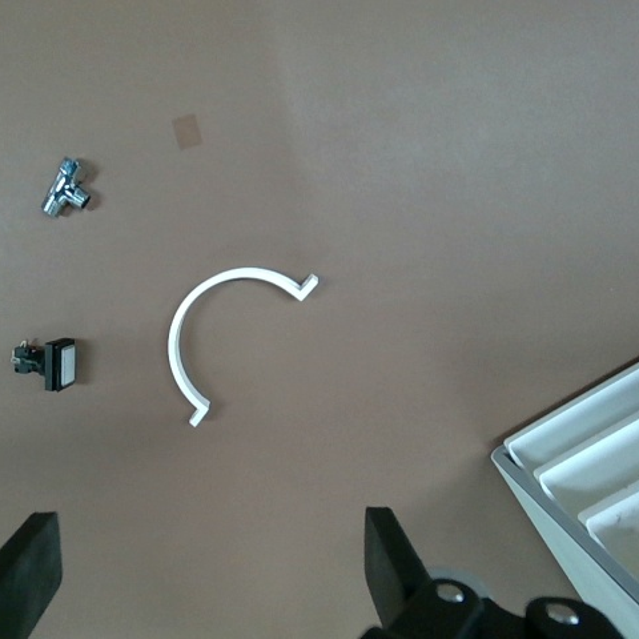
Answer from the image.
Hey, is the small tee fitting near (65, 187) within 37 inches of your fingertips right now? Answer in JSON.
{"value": true}
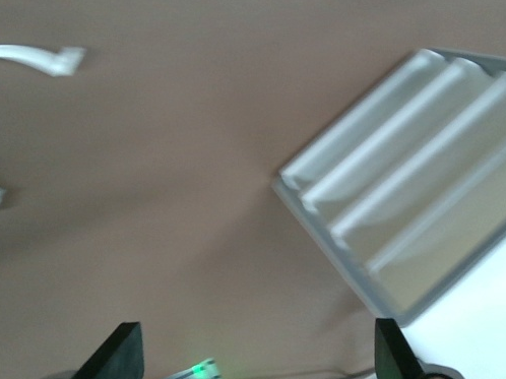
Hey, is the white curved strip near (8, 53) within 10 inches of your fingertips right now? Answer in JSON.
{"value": false}
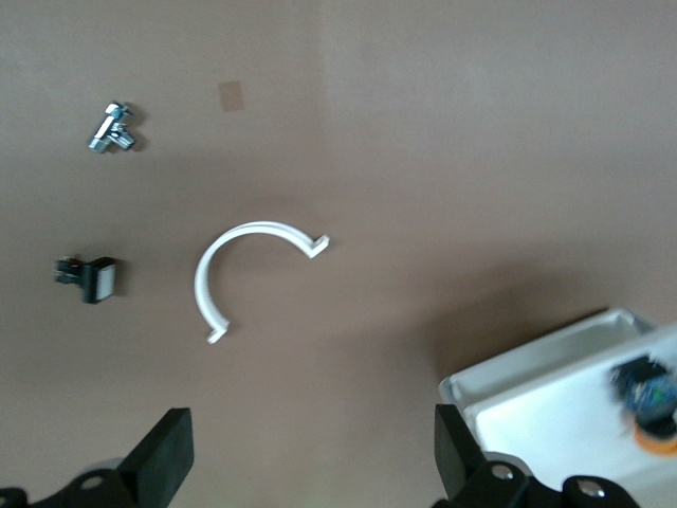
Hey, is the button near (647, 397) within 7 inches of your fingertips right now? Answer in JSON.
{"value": false}
